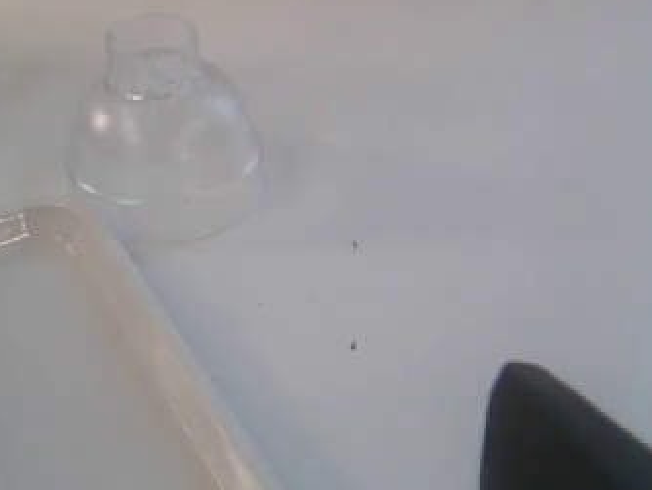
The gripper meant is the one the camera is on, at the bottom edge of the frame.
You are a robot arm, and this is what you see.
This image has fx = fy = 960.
the tray at column 239, row 485 up/down from approach axis (gripper frame) (cm; use signs: + is up) = -11
fingertip distance (the dome lid at column 164, row 141) (cm) = 28
tool tip to the tray at column 239, row 485 along axis (cm) = 15
L/R offset from the gripper to the tray at column 239, row 485 (cm; use signs: + is right) = 1
